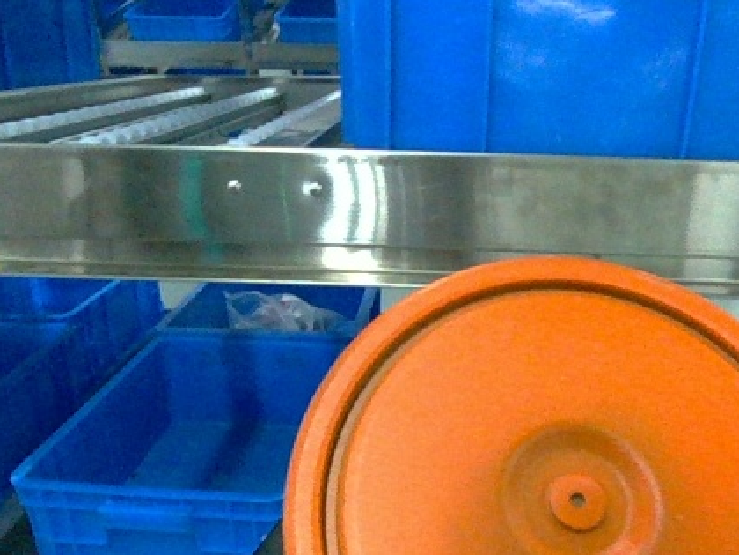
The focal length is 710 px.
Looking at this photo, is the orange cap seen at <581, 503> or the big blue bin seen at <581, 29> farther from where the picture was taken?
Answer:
The big blue bin, I'd say.
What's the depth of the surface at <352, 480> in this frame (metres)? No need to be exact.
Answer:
Close to 0.06 metres.
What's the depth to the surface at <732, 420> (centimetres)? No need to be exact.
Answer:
It's 6 centimetres away.
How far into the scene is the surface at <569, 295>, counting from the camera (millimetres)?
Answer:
About 67 millimetres.
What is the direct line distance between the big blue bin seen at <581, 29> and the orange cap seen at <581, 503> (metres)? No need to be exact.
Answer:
Around 0.44 metres, point to point.
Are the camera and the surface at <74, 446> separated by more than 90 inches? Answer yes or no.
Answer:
no
